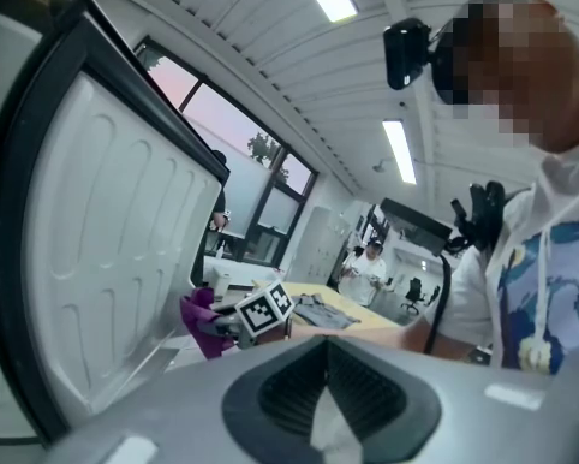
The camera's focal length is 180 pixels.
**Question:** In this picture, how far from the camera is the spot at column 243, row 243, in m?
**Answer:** 2.670 metres

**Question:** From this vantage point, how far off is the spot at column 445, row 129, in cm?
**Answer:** 119.6 centimetres

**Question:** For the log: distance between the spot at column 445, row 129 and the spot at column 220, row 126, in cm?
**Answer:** 238.1 centimetres

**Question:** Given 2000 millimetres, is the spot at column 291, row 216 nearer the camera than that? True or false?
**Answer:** false

